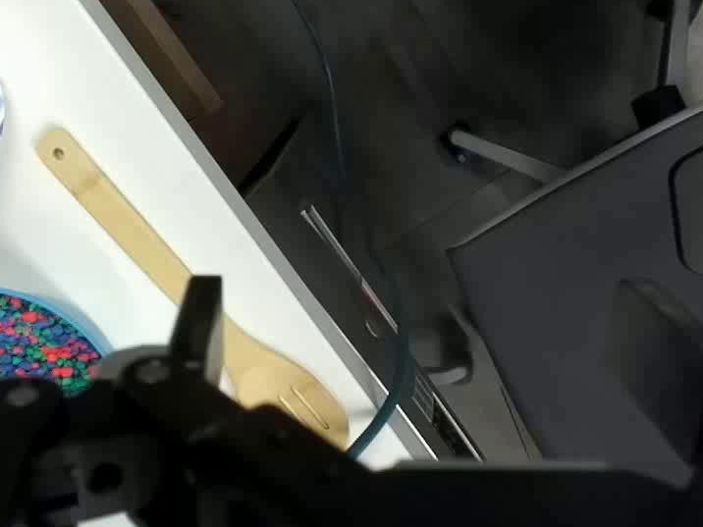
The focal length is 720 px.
Query: Looking at this photo, would you say pixel (109, 443) is nearer to the camera than pixel (626, 54)? Yes or no?
Result: yes
Query: distance camera pixel (179, 383)
[mm]
Result: 112
Query: pixel (348, 96) or pixel (215, 342) nearer to camera
Result: pixel (215, 342)
Query: What's the z-distance of pixel (508, 124) from the camera? [mm]
Result: 1195
Query: What's the depth to pixel (448, 41)? [mm]
Result: 1155
Query: how far apart pixel (626, 54) and pixel (215, 342)
[mm]
Result: 1167
